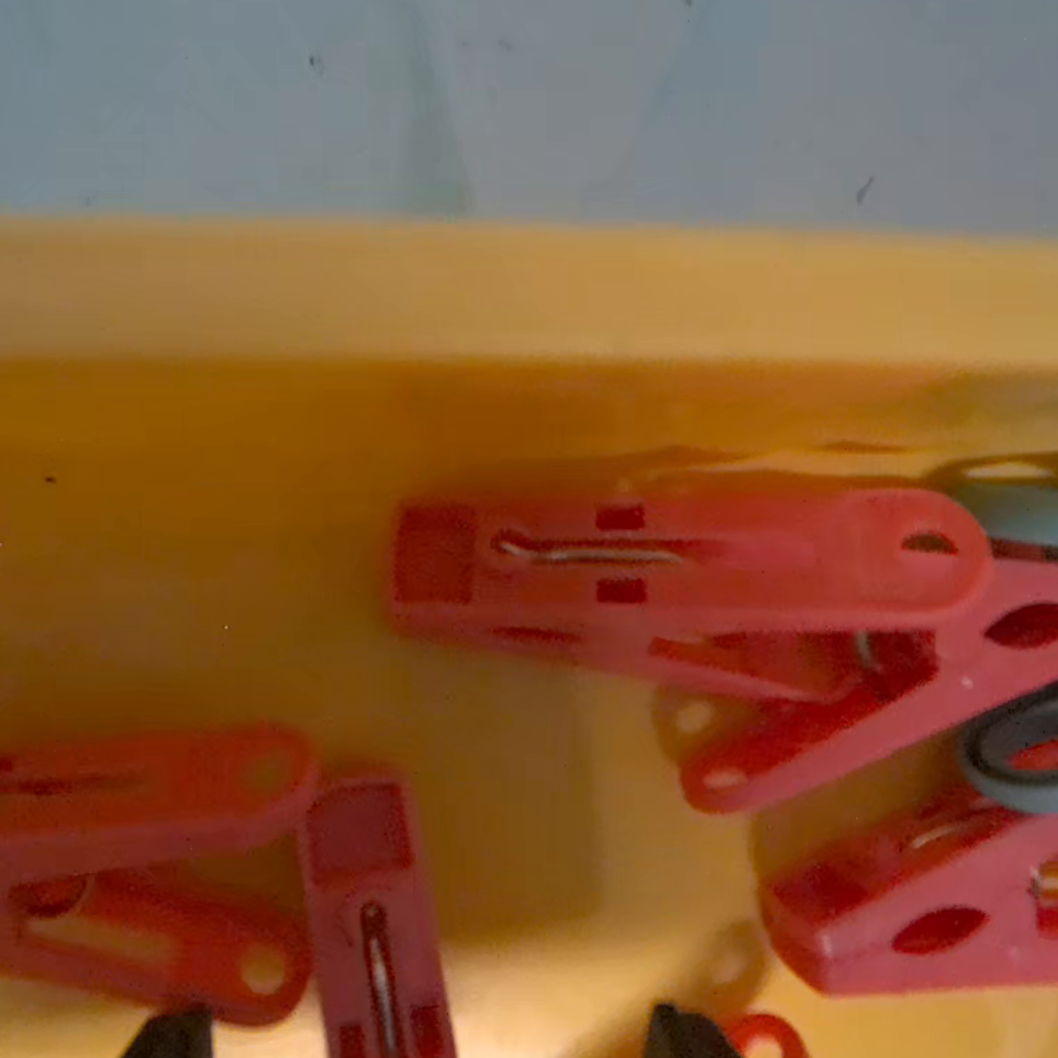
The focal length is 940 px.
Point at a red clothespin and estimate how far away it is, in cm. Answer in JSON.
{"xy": [359, 838], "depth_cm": 10.2}
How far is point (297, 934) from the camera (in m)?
0.10
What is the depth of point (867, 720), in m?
0.10
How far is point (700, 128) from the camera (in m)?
0.11
